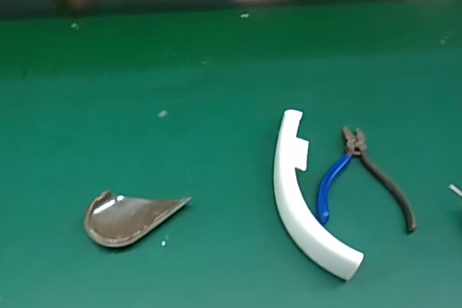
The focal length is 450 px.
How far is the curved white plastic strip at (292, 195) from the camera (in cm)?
38.1
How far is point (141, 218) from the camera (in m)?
0.366
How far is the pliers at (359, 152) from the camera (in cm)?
41.3
